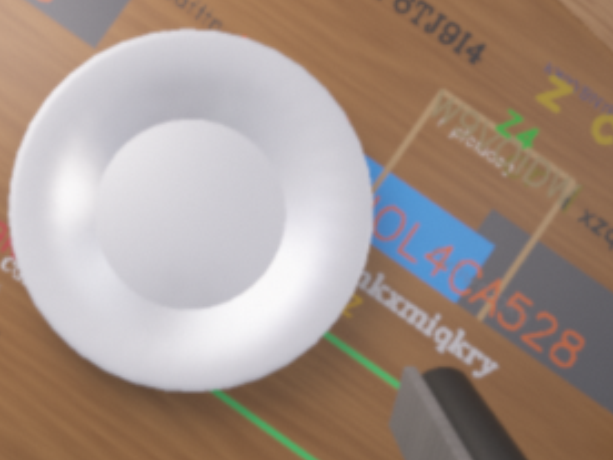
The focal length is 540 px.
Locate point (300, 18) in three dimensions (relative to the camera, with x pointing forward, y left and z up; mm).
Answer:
(266, 6, 95)

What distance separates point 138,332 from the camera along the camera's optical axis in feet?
0.712

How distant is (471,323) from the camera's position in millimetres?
262

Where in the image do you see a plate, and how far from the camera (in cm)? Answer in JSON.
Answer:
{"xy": [192, 210], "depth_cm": 23.7}

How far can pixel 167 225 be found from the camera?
23.4 centimetres

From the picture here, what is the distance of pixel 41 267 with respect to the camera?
20.7cm

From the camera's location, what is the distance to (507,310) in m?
0.267

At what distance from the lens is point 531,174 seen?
0.915 ft

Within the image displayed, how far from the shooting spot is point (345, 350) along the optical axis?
0.247 m

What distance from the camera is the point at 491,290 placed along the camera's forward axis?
26.7 centimetres
